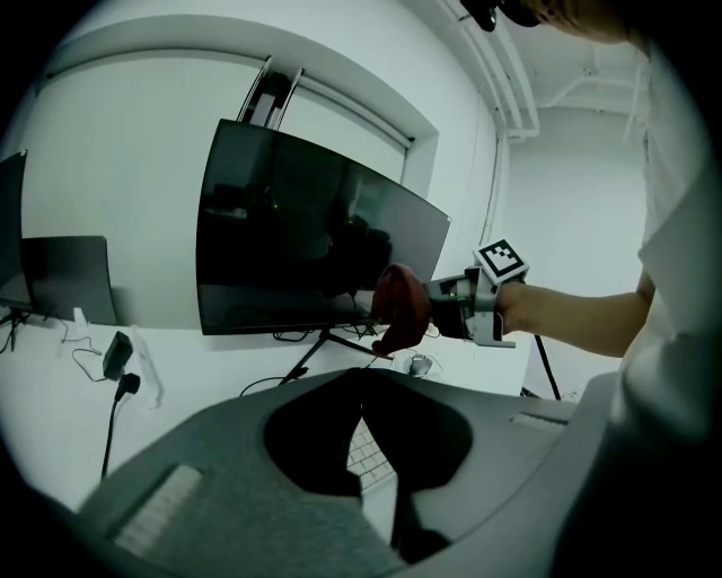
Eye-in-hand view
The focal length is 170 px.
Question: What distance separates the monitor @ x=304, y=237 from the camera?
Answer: 29.0 centimetres

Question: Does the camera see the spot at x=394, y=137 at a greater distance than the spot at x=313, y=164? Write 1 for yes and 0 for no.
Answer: 1

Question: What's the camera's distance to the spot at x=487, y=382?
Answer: 45.9 centimetres

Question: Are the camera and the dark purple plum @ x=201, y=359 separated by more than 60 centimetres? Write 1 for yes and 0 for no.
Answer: This photo doesn't show any dark purple plum.

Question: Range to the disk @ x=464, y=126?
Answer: I can't tell, because I don't see any disk.

